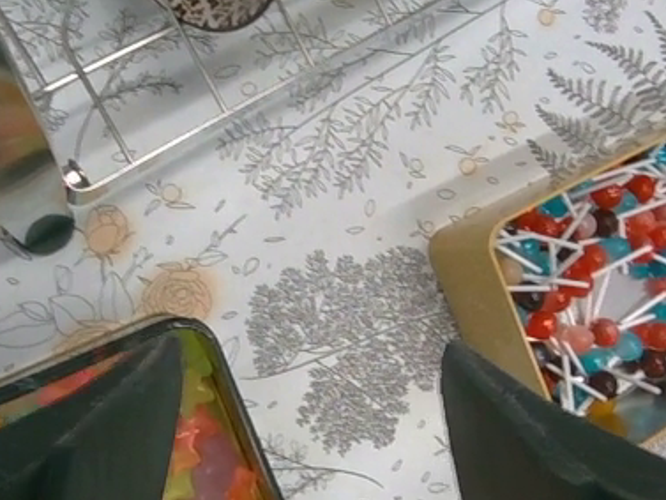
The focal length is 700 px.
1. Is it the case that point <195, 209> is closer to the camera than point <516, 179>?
Yes
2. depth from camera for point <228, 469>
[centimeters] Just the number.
26.8
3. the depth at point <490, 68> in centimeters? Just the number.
33.3
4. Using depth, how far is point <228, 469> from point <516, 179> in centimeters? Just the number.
18.8
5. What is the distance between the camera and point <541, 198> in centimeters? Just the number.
28.3
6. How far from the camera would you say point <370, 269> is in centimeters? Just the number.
30.7
